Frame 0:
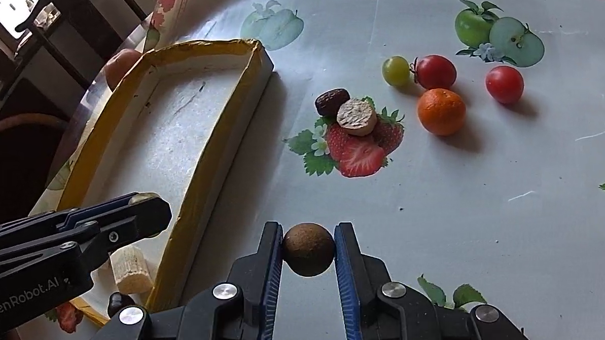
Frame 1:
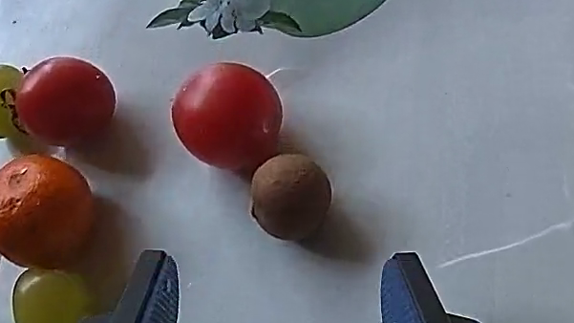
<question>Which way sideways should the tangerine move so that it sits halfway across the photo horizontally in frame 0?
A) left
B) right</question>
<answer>A) left</answer>
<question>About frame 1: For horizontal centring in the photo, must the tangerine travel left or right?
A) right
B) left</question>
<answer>A) right</answer>
